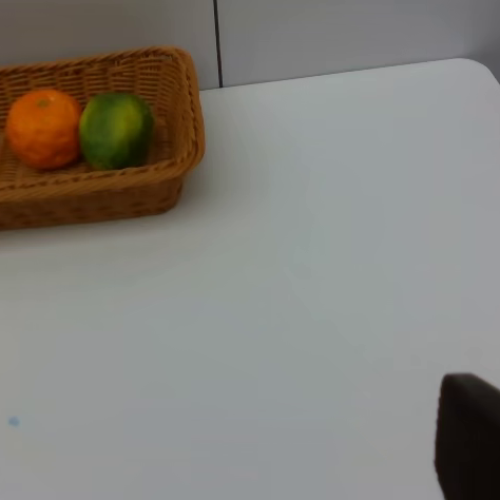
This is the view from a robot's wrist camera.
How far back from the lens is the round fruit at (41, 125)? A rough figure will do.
57 cm.
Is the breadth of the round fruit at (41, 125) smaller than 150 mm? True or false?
True.
